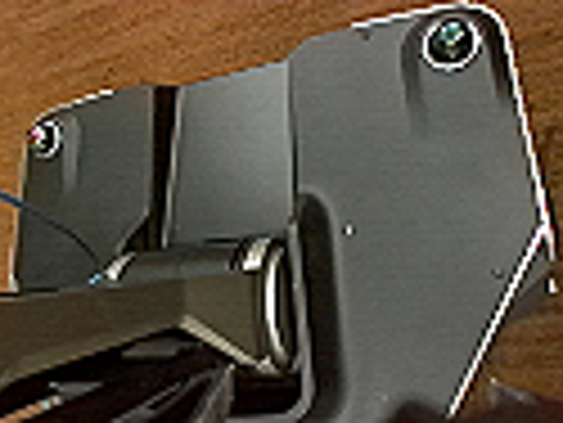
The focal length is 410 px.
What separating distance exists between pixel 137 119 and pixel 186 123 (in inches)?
2.49

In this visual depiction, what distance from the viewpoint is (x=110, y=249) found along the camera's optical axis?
51.7 centimetres

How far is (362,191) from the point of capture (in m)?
0.415

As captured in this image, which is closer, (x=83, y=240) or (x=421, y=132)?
(x=421, y=132)

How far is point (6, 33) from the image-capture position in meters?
0.912

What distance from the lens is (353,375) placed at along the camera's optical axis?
15.14 inches

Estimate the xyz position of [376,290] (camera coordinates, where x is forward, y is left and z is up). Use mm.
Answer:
(394, -92, -77)

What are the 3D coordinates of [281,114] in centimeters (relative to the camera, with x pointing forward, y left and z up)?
(50.1, 0.0, 11.9)

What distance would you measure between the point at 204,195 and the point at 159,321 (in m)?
0.289

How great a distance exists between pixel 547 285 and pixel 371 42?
303mm

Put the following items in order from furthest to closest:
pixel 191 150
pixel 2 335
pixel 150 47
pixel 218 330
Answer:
pixel 150 47 → pixel 191 150 → pixel 218 330 → pixel 2 335

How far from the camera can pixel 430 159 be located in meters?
0.400

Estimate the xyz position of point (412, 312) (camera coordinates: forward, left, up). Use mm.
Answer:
(383, -124, -97)

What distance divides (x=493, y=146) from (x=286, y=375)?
29.1cm

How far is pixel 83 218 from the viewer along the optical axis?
0.545 m

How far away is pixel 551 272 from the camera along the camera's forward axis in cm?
35.9

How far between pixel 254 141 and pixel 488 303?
12.38 inches

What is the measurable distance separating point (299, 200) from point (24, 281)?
409 millimetres

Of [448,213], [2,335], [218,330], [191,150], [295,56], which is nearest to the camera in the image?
[2,335]

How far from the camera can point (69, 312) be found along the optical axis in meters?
0.196

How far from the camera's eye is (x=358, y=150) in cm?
42.5

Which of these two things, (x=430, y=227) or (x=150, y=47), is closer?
(x=430, y=227)

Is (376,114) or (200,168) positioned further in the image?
(200,168)
